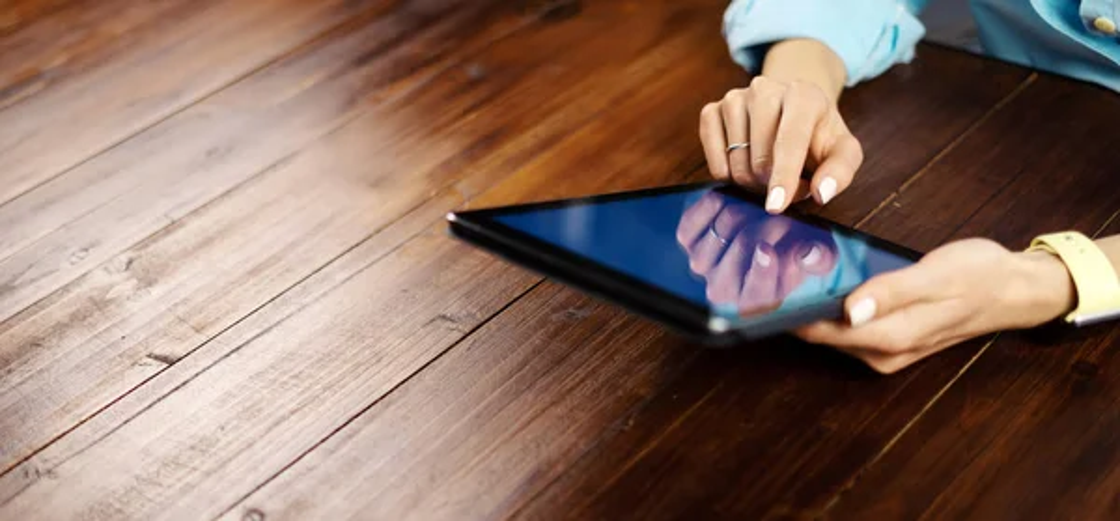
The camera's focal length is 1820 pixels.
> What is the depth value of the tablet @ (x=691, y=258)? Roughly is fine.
1.03 m
